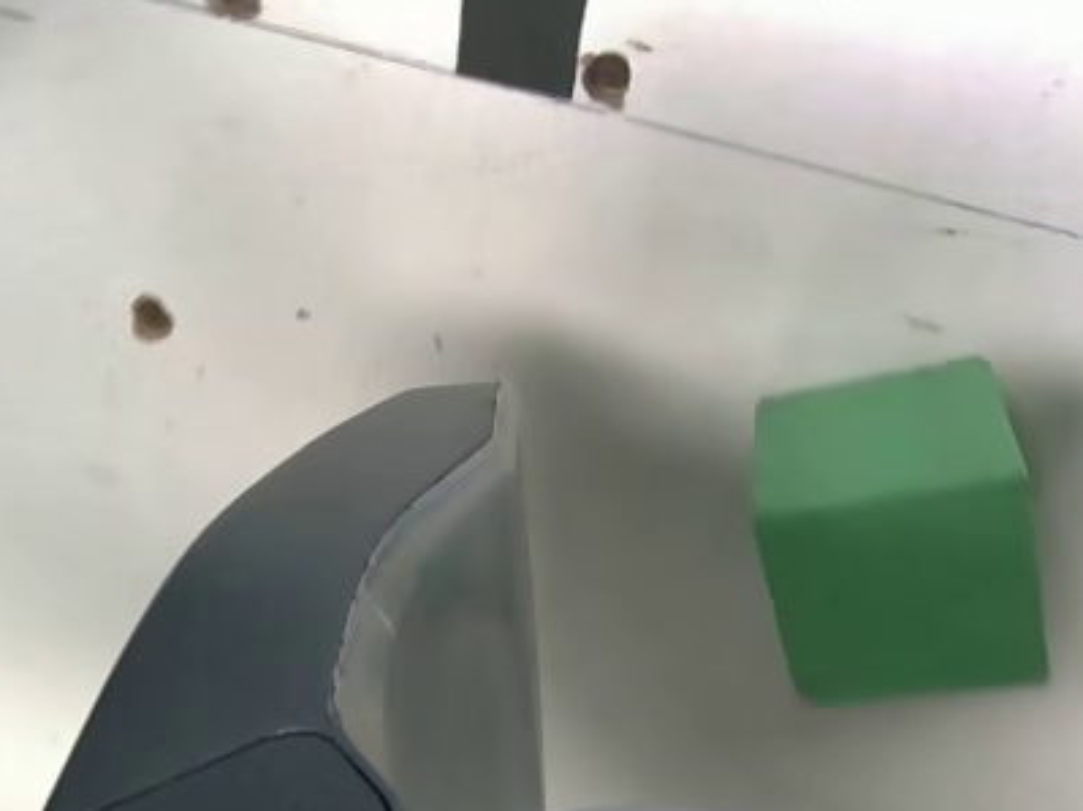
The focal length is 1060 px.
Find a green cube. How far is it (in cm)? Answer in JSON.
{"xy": [897, 538], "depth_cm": 15.8}
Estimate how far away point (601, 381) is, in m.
0.201
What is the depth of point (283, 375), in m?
0.216
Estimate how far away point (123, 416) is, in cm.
23.1
